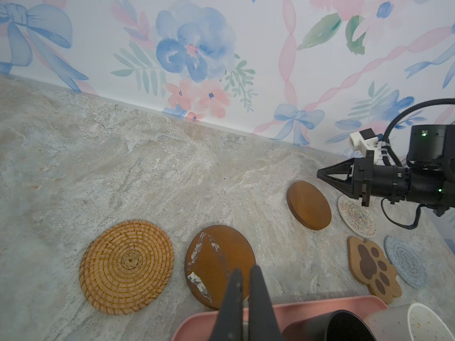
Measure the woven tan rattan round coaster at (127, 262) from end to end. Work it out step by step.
Actual size ≈ 10.4 cm
Edges: (100, 235), (153, 300)
Size in the image = sqrt((153 - 100)^2 + (300 - 235)^2) = 84 px
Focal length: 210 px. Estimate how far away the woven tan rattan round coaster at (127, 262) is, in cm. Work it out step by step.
Distance from the camera = focal length * actual size / size in the image = 210 * 10.4 / 84 = 26.0 cm
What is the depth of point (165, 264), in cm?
28.5
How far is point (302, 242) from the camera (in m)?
0.405
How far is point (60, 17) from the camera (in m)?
0.346
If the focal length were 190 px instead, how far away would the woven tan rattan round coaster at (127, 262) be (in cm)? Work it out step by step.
Distance from the camera = focal length * actual size / size in the image = 190 * 10.4 / 84 = 23.5 cm
